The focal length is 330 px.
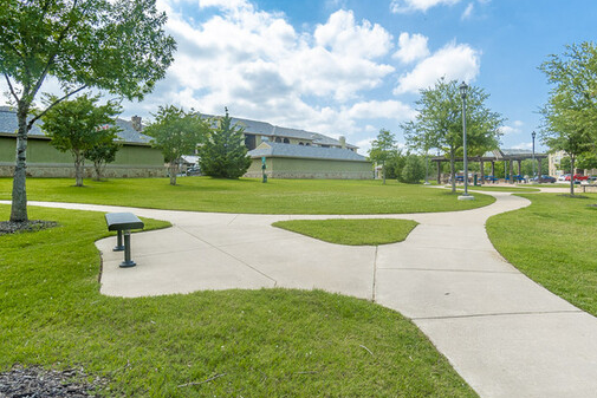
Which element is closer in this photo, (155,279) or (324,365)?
(324,365)

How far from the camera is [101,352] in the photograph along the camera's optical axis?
280 cm

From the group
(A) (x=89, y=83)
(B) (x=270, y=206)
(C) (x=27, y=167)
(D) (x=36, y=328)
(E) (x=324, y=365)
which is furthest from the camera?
(C) (x=27, y=167)

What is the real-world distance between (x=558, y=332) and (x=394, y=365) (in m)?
1.79

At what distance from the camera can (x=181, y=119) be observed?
27.9 m

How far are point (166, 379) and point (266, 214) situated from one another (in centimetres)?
898

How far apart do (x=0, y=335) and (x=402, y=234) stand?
21.5 ft

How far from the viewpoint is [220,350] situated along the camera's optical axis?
2768mm

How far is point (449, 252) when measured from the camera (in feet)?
19.3

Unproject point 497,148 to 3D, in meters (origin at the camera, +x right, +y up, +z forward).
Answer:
(14.39, 3.68, 22.31)

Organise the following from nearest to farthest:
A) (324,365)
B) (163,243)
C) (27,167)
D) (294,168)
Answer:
1. (324,365)
2. (163,243)
3. (27,167)
4. (294,168)

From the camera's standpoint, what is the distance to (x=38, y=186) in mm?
22500

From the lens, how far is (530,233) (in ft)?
25.0

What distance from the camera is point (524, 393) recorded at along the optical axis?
216 centimetres

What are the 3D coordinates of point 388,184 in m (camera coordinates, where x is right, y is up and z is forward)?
(10.65, 1.70, 37.55)

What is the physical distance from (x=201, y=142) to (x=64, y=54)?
20873 mm

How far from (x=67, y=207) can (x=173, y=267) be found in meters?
10.4

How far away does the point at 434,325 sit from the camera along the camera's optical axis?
318 centimetres

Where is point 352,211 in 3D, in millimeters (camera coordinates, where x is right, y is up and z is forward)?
(2059, -470, 12034)

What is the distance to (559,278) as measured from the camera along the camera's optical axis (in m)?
4.42

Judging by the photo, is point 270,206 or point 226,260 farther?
point 270,206

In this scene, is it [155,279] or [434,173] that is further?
[434,173]

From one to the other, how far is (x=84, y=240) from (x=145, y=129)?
77.5 feet
